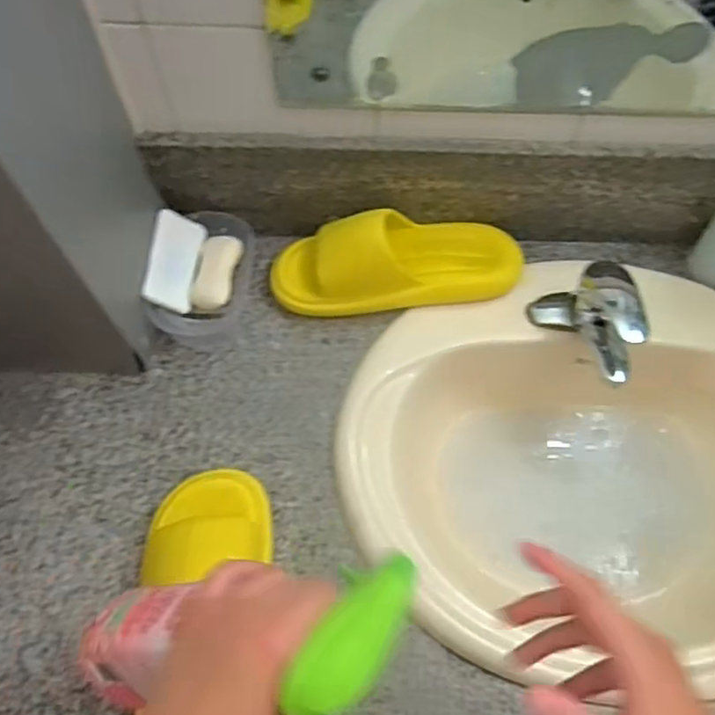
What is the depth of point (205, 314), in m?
0.694
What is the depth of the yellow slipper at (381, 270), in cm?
72.6
